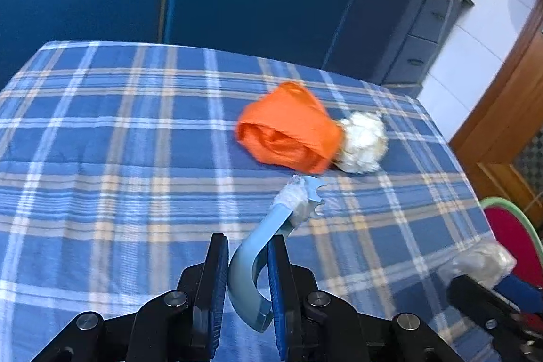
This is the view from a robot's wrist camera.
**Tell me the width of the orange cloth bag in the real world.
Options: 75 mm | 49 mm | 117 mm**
75 mm

